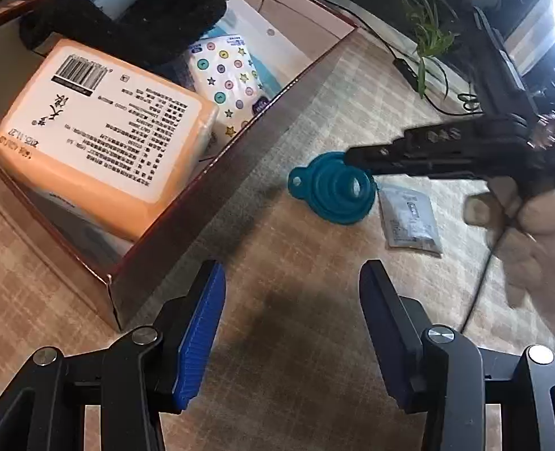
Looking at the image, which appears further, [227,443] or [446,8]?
[446,8]

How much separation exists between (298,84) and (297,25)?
0.15 metres

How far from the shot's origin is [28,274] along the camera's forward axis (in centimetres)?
18.5

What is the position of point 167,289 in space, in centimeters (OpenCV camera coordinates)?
(-7.2, 4.4, 22.1)

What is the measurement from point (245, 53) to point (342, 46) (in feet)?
0.36

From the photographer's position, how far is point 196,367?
85mm

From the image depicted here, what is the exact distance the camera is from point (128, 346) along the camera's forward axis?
0.248 ft

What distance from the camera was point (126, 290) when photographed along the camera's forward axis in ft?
0.47

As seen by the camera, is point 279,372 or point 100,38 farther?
point 279,372

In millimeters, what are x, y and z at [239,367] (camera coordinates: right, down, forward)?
(-25, 93, 214)

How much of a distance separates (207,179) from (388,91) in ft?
1.25

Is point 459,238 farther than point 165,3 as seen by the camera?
Yes

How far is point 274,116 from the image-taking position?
0.688 ft

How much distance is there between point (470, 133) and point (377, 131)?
0.21 meters

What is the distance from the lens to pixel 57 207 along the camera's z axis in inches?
6.14

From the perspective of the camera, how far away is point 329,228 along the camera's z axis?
294mm

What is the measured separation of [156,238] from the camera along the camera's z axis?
139mm
